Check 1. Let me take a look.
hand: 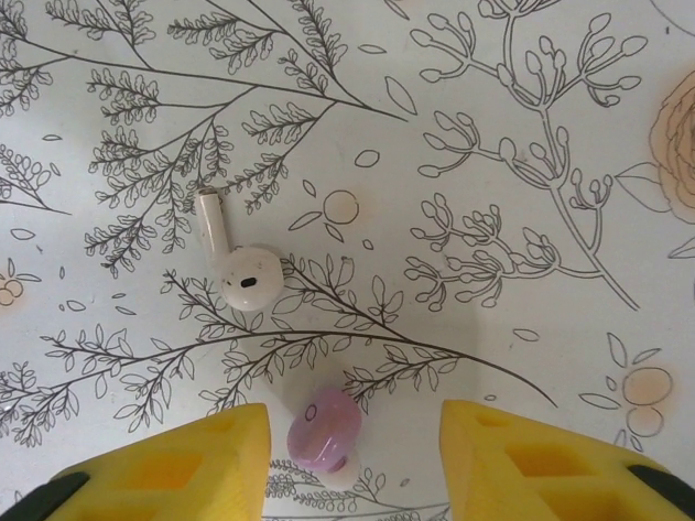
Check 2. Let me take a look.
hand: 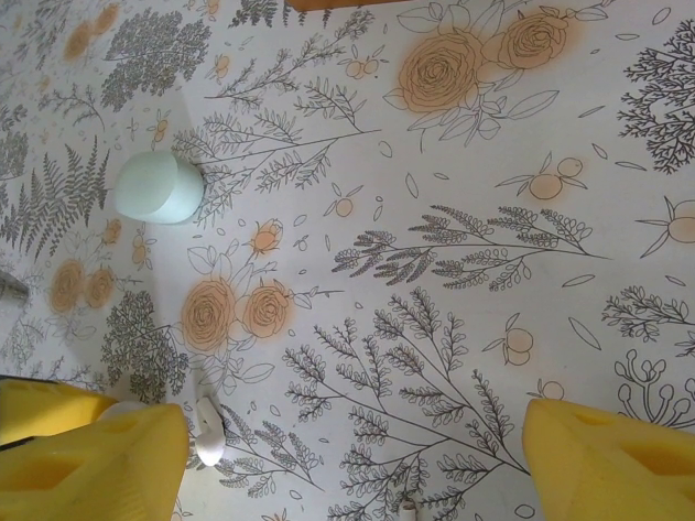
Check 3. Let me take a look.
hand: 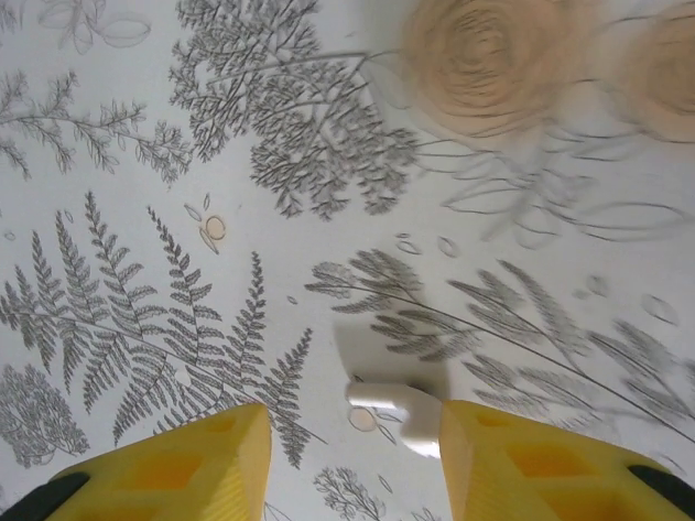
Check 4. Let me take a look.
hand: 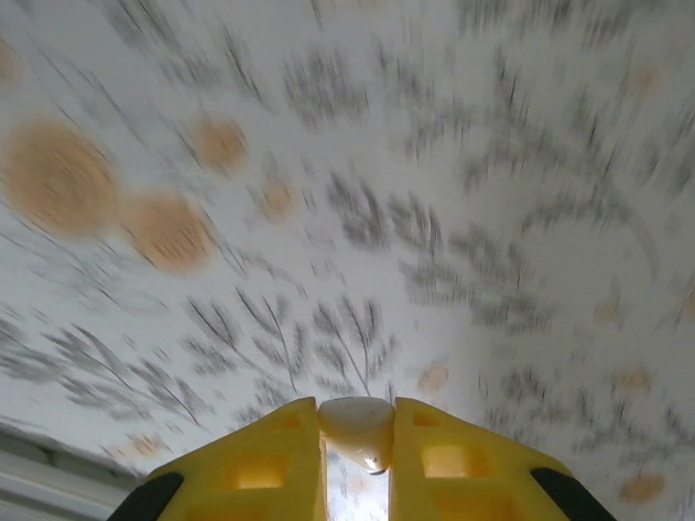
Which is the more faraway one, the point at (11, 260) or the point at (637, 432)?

The more distant is the point at (637, 432).

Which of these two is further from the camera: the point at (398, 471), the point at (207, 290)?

The point at (207, 290) is farther.

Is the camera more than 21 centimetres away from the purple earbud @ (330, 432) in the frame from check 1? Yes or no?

No

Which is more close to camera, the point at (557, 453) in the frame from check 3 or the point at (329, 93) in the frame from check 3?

The point at (557, 453) in the frame from check 3 is nearer the lens.

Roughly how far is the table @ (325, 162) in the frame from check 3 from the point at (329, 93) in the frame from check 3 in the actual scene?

Looks like 1.8 centimetres.

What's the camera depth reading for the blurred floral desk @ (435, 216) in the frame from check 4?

Roughly 15.9 centimetres.

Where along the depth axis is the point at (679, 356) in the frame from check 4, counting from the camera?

18.4 centimetres or so.

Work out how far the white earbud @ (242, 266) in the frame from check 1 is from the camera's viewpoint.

Depth: 10.2 centimetres.

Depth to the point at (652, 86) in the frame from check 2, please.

That's 15.5 centimetres.

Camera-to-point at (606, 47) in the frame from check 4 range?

Maybe 14.1 centimetres.

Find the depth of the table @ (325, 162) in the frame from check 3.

About 11.7 centimetres.

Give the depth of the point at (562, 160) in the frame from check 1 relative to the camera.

About 10.6 centimetres.

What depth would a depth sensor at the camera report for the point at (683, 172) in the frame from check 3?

Its depth is about 8.7 centimetres.

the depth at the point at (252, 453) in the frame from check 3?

I'd estimate 7.9 centimetres.

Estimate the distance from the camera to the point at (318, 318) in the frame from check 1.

11.5 centimetres from the camera.

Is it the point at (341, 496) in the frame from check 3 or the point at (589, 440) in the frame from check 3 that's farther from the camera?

The point at (341, 496) in the frame from check 3 is the farther one.

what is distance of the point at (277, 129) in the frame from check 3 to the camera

The camera is 12.0 centimetres from the point at (277, 129) in the frame from check 3.

